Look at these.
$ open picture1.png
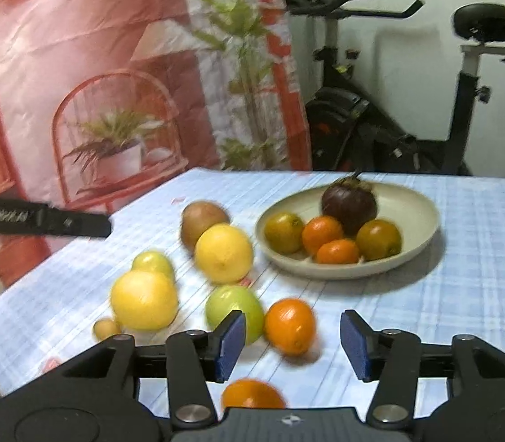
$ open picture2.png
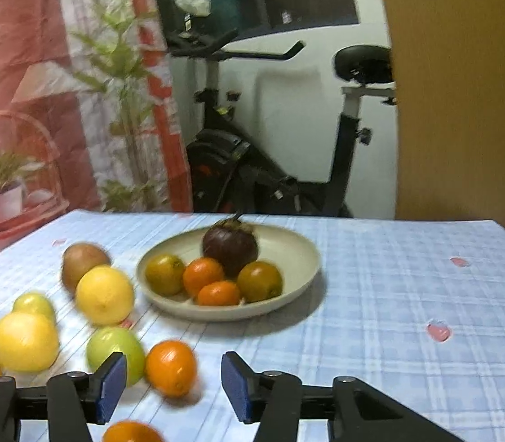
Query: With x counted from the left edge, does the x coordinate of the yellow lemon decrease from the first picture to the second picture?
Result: Yes.
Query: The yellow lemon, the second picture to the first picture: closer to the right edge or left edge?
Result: Right edge.
